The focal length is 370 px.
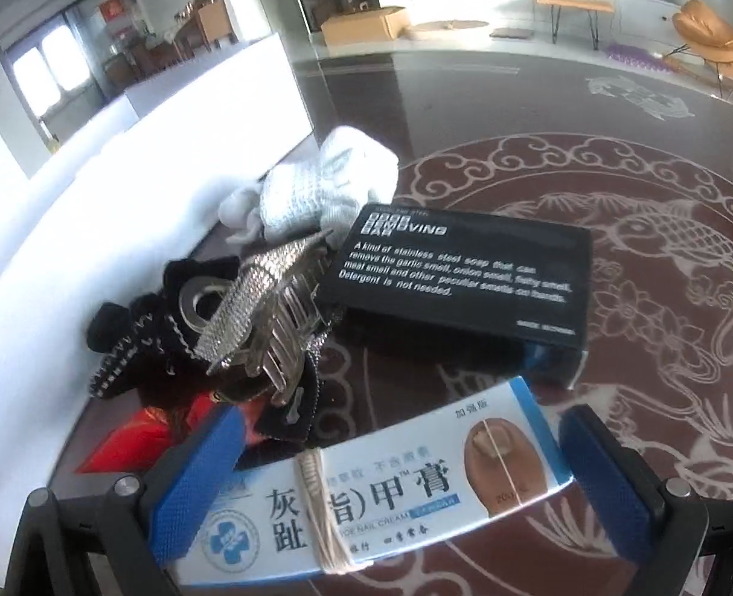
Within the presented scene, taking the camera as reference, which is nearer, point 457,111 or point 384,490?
point 384,490

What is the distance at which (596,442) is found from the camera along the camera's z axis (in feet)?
0.255

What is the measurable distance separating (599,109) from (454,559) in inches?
13.12

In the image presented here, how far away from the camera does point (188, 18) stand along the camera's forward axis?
109.63 inches

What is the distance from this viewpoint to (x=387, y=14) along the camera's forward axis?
2090 millimetres

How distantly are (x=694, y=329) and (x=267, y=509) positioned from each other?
190 mm

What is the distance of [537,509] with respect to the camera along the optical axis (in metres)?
0.103

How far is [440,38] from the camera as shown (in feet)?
6.610

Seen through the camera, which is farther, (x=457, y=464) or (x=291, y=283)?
(x=291, y=283)

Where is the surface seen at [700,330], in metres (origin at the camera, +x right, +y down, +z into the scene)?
(0.151, 0.015, 0.117)

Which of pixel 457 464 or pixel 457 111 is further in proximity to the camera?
pixel 457 111

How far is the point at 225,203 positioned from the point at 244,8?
433.8 centimetres

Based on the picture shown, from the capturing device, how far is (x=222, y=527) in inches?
4.07

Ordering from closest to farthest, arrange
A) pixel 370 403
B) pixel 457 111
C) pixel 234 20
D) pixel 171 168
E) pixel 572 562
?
pixel 572 562 < pixel 370 403 < pixel 171 168 < pixel 457 111 < pixel 234 20

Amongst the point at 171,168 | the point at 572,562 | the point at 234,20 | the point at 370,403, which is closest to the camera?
the point at 572,562

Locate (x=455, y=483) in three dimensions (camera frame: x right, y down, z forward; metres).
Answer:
(0.025, 0.055, 0.098)

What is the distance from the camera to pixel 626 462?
0.216ft

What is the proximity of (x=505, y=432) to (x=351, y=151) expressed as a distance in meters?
0.150

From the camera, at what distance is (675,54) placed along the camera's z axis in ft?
3.797

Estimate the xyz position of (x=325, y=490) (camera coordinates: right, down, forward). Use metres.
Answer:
(-0.014, 0.060, 0.105)

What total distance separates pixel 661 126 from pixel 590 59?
1.954 meters

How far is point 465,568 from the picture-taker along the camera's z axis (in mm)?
98

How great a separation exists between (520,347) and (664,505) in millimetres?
70
